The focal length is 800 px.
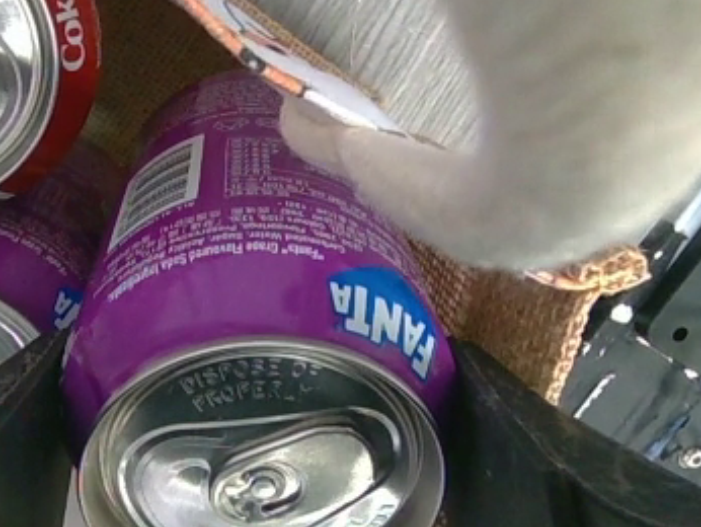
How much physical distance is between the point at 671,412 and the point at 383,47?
0.660ft

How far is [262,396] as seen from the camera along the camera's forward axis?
108mm

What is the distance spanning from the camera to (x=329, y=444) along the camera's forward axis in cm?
11.4

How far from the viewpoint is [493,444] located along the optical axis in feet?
0.345

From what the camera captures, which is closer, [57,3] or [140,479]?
[140,479]

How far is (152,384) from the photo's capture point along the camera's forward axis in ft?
0.344

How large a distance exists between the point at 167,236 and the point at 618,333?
0.250 m

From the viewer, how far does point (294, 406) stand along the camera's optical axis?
110 millimetres

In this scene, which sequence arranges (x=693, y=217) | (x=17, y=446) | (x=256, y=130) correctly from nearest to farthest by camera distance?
(x=17, y=446), (x=256, y=130), (x=693, y=217)

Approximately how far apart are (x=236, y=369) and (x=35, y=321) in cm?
6.2

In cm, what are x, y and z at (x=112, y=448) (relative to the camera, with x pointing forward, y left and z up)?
(10.9, 3.4, -2.6)

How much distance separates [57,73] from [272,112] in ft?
0.141

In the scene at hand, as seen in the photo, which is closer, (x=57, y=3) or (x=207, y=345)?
(x=207, y=345)

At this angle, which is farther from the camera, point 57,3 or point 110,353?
point 57,3

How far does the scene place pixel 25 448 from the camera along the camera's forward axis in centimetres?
10.6

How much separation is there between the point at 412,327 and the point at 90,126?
0.167 meters

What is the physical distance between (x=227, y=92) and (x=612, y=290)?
0.287 ft

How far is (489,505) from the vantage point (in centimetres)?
10.7

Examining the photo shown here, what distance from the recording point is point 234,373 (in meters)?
0.106

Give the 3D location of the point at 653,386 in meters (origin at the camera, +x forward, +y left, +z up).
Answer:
(0.342, -0.124, -0.051)

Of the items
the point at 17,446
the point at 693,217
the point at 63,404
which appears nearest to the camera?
the point at 17,446

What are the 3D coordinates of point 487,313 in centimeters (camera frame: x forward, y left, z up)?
(13.8, -2.3, -0.8)

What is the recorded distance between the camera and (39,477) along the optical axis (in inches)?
4.43
